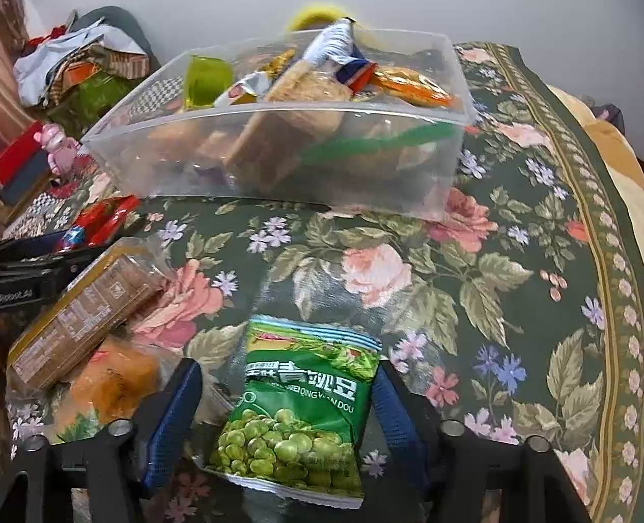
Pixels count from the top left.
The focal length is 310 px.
[request] Is the camera more than 0.2 meters away from the green pea bag seen at (x=299, y=409)?
[reply] No.
[request] Tell me the distance from the camera to the wrapped biscuit pack seen at (x=90, y=308).
[reply] 0.127 meters.
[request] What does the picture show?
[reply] A black gripper is positioned around a green snack packet on a dark floral cloth, with a clear bin of packaged food behind it.
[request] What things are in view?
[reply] Packaged snacks, a clear plastic bin, floral cloth, a pink toy, piled fabrics, black gripper jaws
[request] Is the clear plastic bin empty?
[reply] No, it has several packaged items in it.
